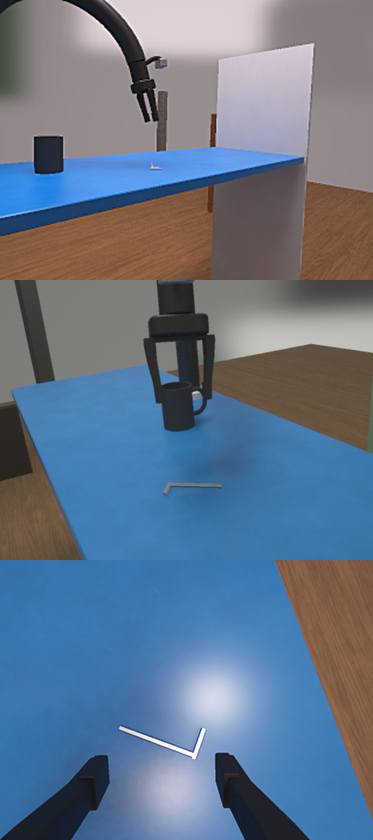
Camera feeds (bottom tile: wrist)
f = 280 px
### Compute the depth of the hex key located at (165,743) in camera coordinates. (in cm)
29.5 cm

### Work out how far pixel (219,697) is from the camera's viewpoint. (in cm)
30.9 cm

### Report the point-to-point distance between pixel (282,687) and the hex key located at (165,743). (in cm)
14.3 cm

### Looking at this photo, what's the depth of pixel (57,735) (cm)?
29.1 cm

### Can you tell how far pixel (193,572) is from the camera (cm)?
31.7 cm

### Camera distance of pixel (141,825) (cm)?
29.2 cm

